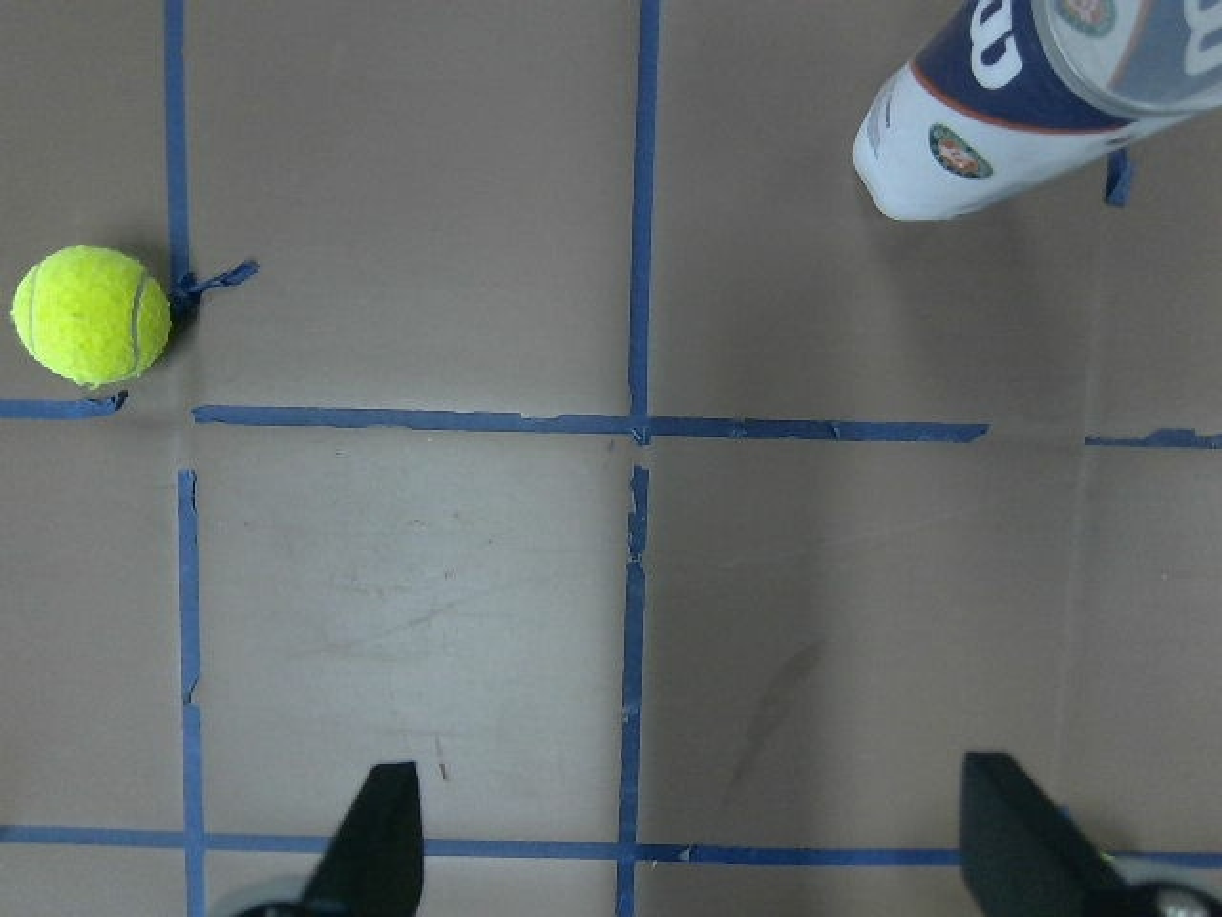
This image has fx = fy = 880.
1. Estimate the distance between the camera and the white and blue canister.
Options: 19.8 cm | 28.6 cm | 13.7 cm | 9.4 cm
28.6 cm
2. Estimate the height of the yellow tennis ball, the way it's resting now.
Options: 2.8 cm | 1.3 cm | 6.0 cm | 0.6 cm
6.0 cm
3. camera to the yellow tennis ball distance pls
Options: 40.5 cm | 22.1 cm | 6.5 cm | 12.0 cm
40.5 cm
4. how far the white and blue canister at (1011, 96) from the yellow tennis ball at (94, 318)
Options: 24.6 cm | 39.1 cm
39.1 cm
